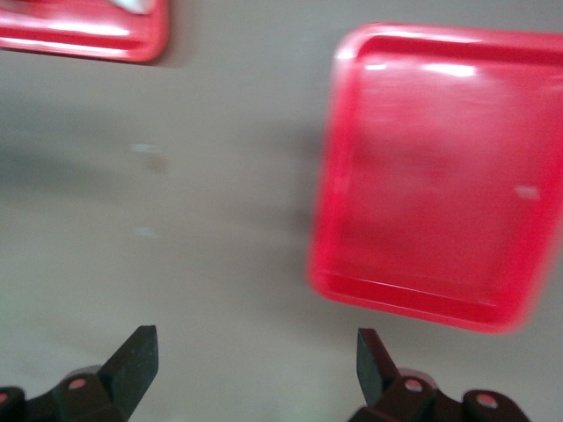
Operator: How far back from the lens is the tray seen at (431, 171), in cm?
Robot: Roughly 40 centimeters
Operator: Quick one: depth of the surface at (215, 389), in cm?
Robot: Roughly 61 centimeters
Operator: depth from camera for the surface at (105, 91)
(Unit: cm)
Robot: Roughly 47 centimeters
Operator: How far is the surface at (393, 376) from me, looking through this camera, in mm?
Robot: Roughly 113 millimeters
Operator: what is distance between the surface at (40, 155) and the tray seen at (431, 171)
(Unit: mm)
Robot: Roughly 576 millimeters
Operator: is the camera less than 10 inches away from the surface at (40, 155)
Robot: No
